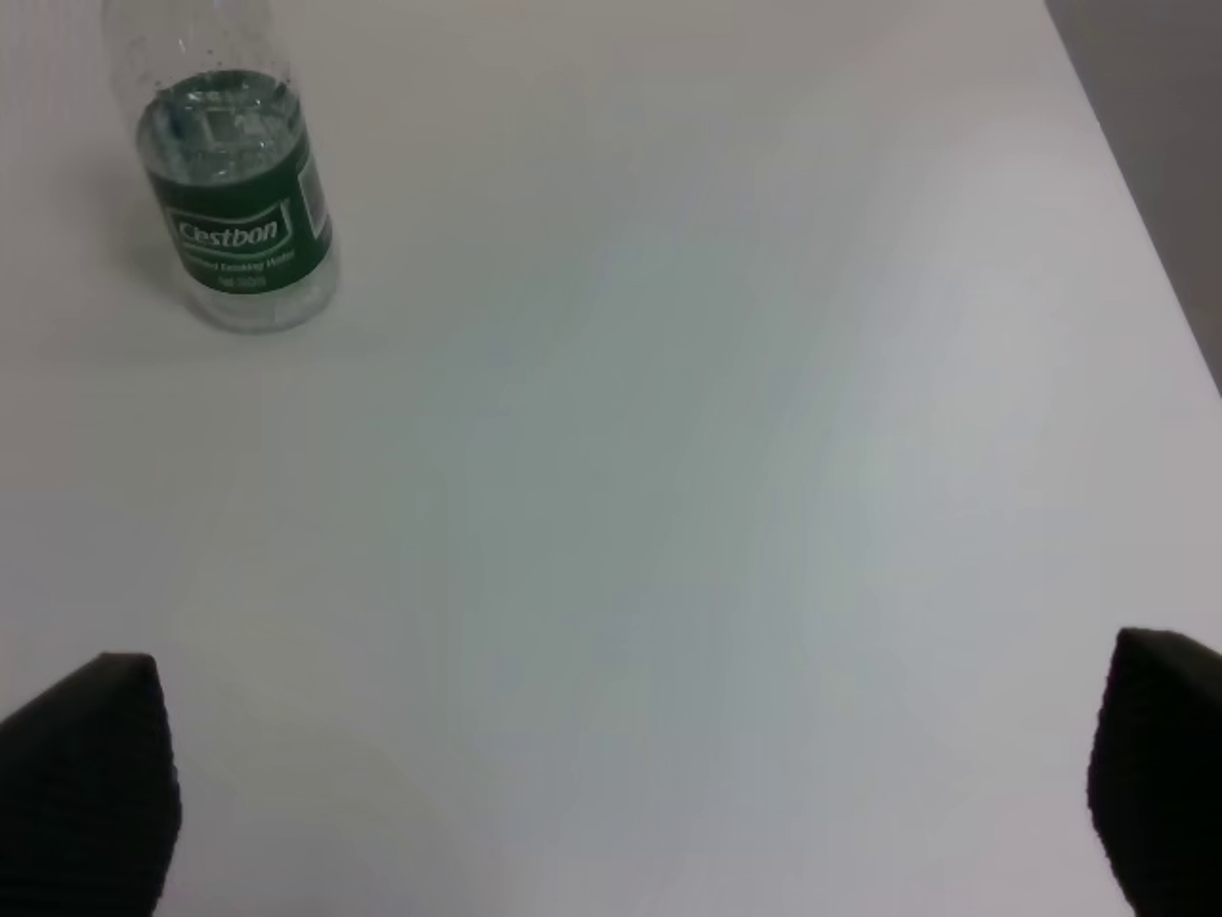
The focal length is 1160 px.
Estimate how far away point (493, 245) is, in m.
0.48
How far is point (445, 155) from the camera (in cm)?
51.0
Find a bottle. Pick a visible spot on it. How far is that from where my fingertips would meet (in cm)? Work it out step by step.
Where the fingertips would meet: pixel (639, 749), depth: about 12.0 cm
Bottle: pixel (201, 81), depth: about 36.0 cm
Forward = object depth - fingertip depth = 36.0 - 12.0 = 24.0 cm
Right of the fingertips: about -12.9 cm
Down from the fingertips: about -14.6 cm
Total distance = sqrt(forward^2 + right^2 + down^2) = sqrt(24.0^2 + (-12.9)^2 + (-14.6)^2) = 30.9 cm
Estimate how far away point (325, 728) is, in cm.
34.7
